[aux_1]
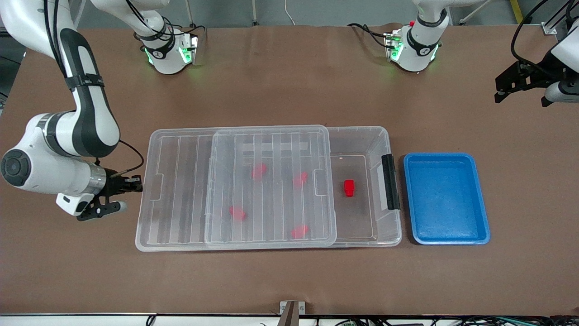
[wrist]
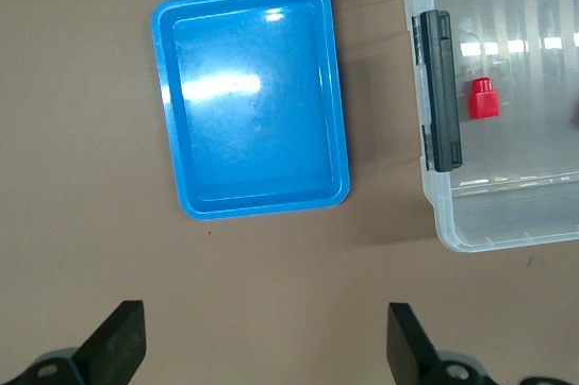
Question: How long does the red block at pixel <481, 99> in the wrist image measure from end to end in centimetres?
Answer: 5.8

